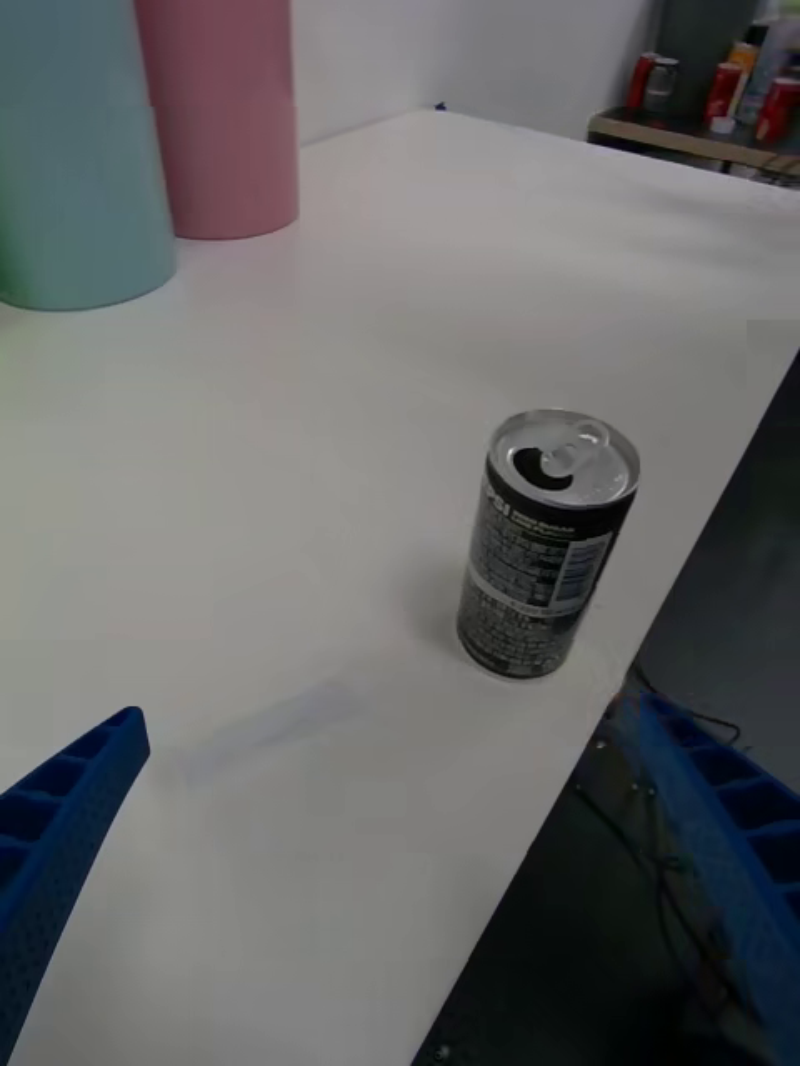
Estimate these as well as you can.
Question: Width of the can seen at [550, 505] please. Give it in centimetres. Leave out the unit.
Answer: 4.8

Question: Tell me which of the pink bin and the can seen at [550, 505] is more distant from the lens.
Answer: pink bin

Question: Measure the pink bin seen at [224, 94] to the can seen at [550, 505], straight line. Give it in centimetres. Leave out the unit.
Answer: 49.4

